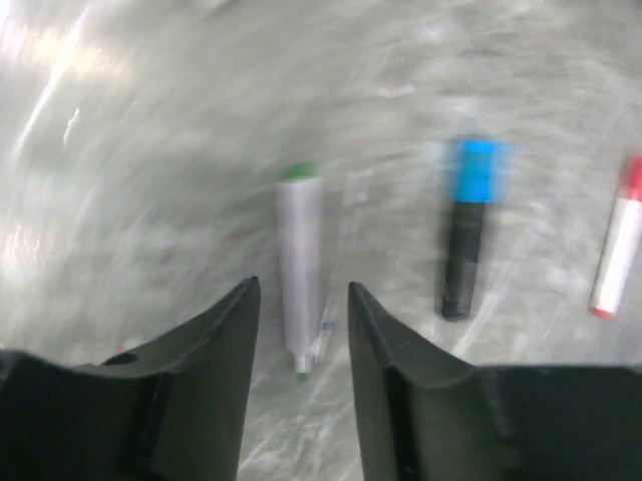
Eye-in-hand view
1. Taking horizontal pixel position as a number rising toward the right, does the thicker black marker at (466, 246) score higher than the slim white pen at (299, 269)?
yes
2. Pulling the thicker black marker at (466, 246) toward the side edge of the photo it's closest to: right or left?
right
